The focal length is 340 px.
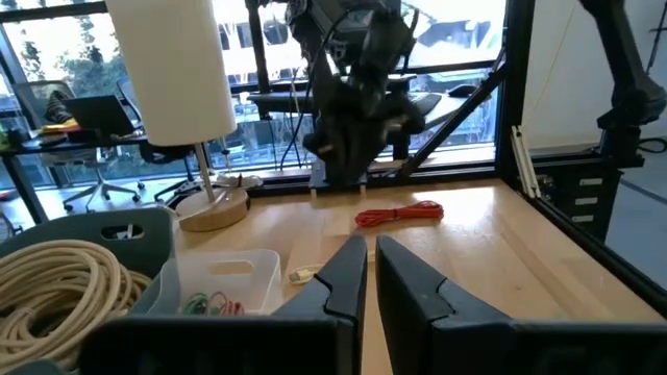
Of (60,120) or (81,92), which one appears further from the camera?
(81,92)

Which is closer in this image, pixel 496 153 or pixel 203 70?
pixel 203 70

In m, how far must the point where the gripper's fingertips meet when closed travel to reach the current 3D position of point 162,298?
0.35

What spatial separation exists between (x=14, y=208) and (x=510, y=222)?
333.4cm

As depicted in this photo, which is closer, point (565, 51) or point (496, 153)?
point (496, 153)

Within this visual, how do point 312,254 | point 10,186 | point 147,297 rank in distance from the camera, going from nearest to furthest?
point 147,297 → point 312,254 → point 10,186

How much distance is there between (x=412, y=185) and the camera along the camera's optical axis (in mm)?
736

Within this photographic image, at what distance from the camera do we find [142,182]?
3162 mm

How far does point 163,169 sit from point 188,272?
3.08 meters

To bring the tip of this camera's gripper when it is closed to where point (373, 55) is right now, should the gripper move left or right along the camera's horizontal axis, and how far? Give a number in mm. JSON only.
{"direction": "right", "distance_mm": 41}

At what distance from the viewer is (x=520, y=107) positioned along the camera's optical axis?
2.180 feet

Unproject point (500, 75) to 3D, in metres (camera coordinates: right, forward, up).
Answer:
(0.319, 0.650, 0.224)

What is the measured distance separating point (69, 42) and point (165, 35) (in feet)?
11.02

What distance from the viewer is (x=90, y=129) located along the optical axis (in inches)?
79.25

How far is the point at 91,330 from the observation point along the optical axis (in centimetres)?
30.5

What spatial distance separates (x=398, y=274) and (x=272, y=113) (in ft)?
4.43

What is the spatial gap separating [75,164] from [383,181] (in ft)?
11.07

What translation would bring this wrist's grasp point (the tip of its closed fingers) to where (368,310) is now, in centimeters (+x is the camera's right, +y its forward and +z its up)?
(2.8, 29.0, -12.3)

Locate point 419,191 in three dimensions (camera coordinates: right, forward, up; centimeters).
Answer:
(17.3, 70.4, -0.1)

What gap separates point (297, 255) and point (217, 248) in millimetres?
147

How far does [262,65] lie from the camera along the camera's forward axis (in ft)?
4.50

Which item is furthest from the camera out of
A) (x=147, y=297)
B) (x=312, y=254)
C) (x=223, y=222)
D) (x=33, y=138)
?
(x=33, y=138)

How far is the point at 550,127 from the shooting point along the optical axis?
295.8 cm

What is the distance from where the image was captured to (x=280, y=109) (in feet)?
4.13

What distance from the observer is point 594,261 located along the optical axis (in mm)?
442

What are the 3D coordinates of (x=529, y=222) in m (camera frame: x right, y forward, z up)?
(0.317, 0.550, -0.052)

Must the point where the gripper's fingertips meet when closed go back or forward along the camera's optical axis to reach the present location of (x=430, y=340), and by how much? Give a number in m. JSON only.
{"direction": "back", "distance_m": 0.053}
